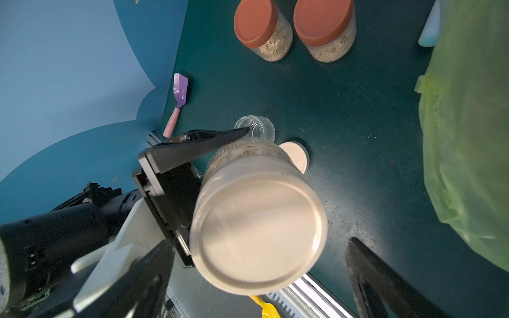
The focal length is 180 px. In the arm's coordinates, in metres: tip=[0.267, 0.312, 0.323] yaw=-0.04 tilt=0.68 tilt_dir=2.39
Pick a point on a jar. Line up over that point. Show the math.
Jar: pixel (264, 32)
Going straight down, the gripper lands at: (261, 245)
Error right in the image ≈ -0.104 m
Error up in the image ≈ 0.227 m
Image right, in the arm's axes = (cos(yaw), sin(yaw)) = (cos(-0.04), sin(-0.04)) = (0.999, -0.040)
Image up, in the arm's axes = (-sin(yaw), cos(yaw)) = (0.040, 0.999)
Move = error right * image right + error up * image up = -0.104 * (0.999, -0.040) + 0.227 * (0.040, 0.999) = (-0.095, 0.231) m
Goal = tip + move = (0.267, 0.312) + (-0.095, 0.231) = (0.172, 0.543) m
Distance to move = sqrt((-0.095)^2 + 0.231^2) = 0.250 m
Lined up before moving (within 0.02 m)? 0.250 >= 0.02, so no
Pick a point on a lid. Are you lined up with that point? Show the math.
Lid: pixel (322, 18)
Going straight down, the gripper lands at: (261, 245)
Error right in the image ≈ -0.009 m (measured in the arm's xy plane; from this camera angle, the point appears right of the landing spot)
Error up in the image ≈ 0.218 m
Image right, in the arm's axes = (cos(yaw), sin(yaw)) = (cos(-0.04), sin(-0.04)) = (0.999, -0.040)
Image up, in the arm's axes = (-sin(yaw), cos(yaw)) = (0.040, 0.999)
Move = error right * image right + error up * image up = -0.009 * (0.999, -0.040) + 0.218 * (0.040, 0.999) = (0.000, 0.218) m
Goal = tip + move = (0.267, 0.312) + (0.000, 0.218) = (0.267, 0.530) m
Distance to move = sqrt(0.000^2 + 0.218^2) = 0.218 m
Lined up (within 0.02 m)? 0.218 >= 0.02, so no
